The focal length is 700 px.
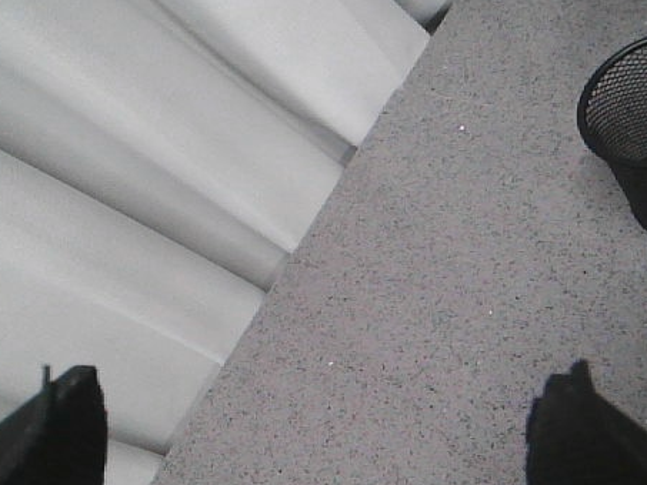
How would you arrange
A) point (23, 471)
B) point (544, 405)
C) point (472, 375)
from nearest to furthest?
point (23, 471), point (544, 405), point (472, 375)

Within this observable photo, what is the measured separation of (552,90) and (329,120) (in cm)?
18.5

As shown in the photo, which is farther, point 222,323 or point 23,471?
point 222,323

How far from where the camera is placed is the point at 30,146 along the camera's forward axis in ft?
1.512

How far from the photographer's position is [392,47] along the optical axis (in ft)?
1.995

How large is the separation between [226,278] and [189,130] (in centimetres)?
13.5

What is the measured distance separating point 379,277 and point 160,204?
17.6cm

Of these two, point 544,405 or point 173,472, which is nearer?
point 544,405

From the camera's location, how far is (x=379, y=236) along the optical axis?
0.565 meters

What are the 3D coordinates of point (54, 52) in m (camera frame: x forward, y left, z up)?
(0.420, 0.161, 0.114)

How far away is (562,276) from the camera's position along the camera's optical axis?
18.14 inches

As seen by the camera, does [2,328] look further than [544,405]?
Yes

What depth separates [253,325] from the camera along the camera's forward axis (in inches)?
23.45

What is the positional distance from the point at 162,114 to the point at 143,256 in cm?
10.3

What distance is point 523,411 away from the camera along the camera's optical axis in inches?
17.07

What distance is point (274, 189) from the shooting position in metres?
0.572

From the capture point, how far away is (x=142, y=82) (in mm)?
467

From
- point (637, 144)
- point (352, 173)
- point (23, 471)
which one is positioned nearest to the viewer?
point (23, 471)

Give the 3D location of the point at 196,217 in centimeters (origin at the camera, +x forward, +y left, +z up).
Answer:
(55.6, 10.1, 2.0)

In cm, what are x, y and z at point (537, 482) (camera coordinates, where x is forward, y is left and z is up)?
(11.1, -3.3, -3.7)

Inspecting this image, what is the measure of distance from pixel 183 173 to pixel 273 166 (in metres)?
0.081

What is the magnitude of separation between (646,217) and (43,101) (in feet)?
1.247

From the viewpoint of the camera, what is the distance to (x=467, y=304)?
19.30 inches
